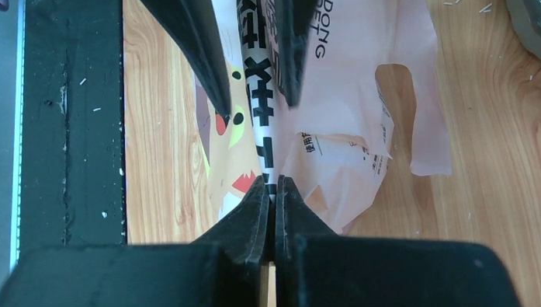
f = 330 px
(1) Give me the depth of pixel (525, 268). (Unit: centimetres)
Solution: 24.3 cm.
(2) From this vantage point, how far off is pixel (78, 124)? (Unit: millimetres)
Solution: 339 mm.
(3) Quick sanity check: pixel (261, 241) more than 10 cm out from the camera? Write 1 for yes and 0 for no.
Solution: 0
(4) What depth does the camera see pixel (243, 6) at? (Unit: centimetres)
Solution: 12.7 cm.
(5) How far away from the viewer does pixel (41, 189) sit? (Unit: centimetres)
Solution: 33.8 cm.
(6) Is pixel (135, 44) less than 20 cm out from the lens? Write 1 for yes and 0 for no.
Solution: 0
